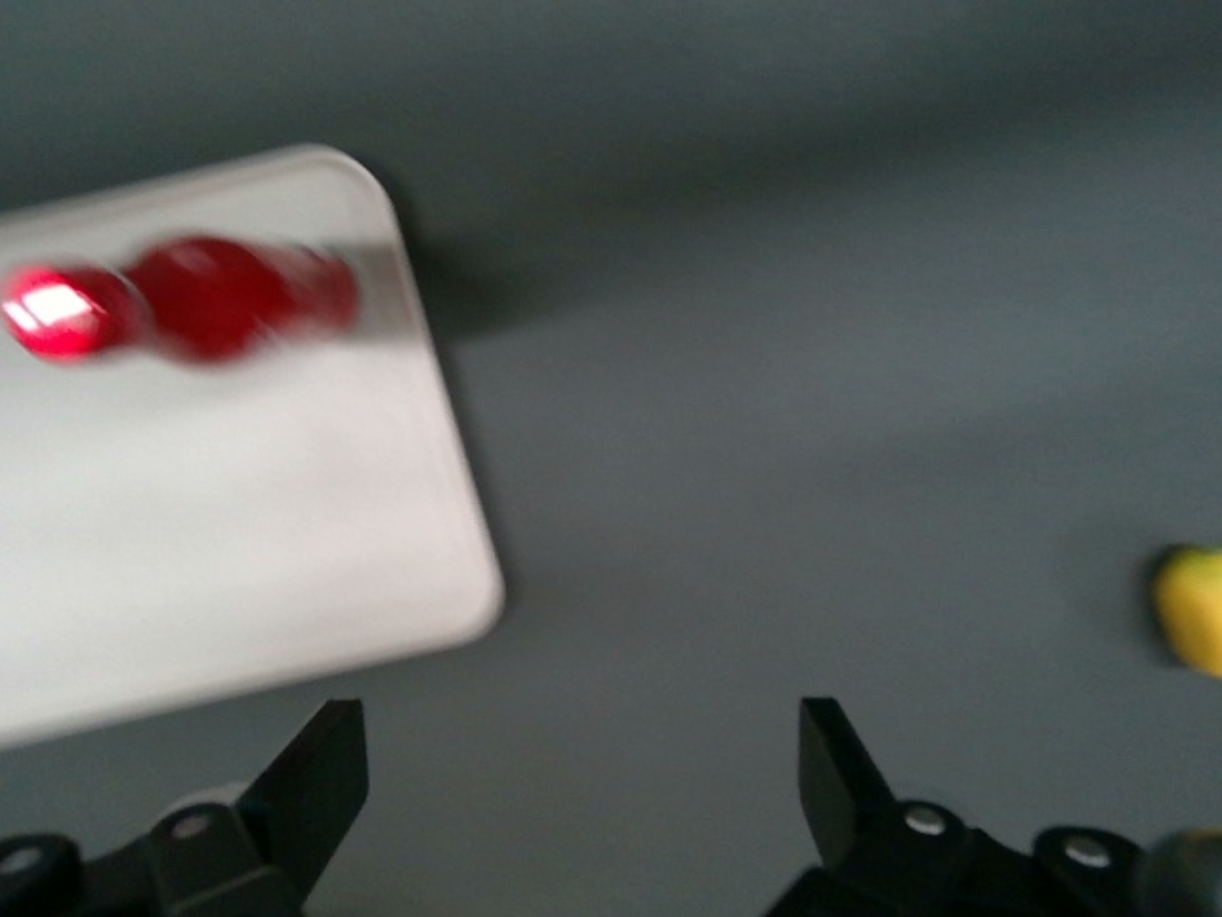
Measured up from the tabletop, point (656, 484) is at 0.0 centimeters.
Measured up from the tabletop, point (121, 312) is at 16.8 centimeters.
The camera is 39.2 centimeters above the tabletop.
